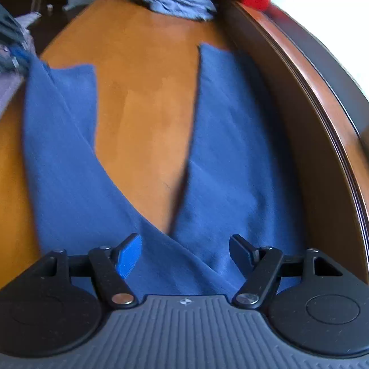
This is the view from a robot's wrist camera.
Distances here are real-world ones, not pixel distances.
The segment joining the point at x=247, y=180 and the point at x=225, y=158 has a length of 3.6cm.
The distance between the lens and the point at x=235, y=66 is 36.5cm.
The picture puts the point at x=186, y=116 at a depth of 26.4cm.
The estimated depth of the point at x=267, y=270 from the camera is 7.3cm.
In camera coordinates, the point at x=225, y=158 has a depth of 24.3cm.
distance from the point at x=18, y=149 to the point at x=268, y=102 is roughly 36.5cm
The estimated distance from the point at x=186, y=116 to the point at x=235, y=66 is 20.4cm.
